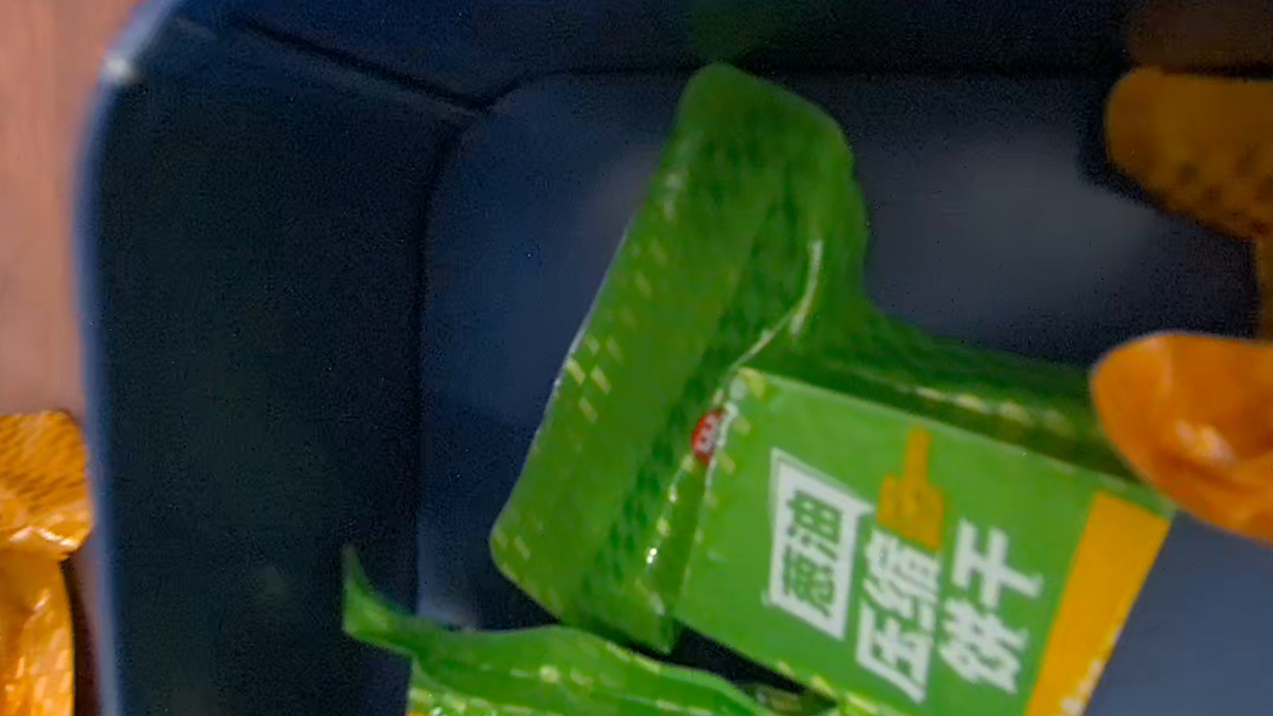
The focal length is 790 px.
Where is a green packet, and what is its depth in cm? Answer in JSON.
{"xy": [852, 494], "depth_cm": 7.9}
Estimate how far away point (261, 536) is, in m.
0.086
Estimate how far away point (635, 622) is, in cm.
9.7
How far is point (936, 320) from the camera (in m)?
0.096
